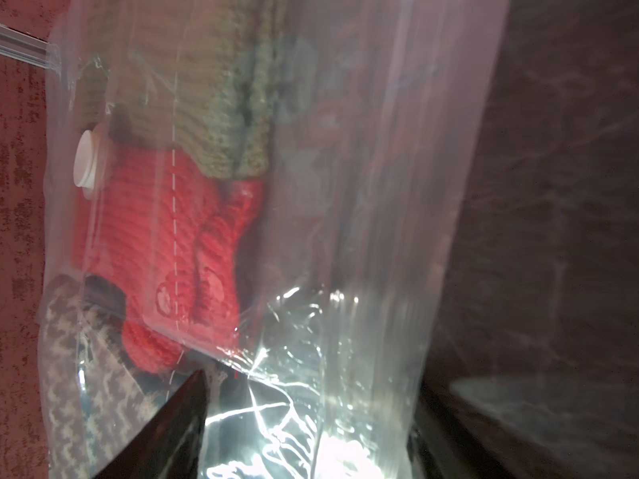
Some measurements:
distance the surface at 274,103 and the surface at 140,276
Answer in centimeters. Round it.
Roughly 13 centimetres.
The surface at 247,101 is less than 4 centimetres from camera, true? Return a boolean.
False
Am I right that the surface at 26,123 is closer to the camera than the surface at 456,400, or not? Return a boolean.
False
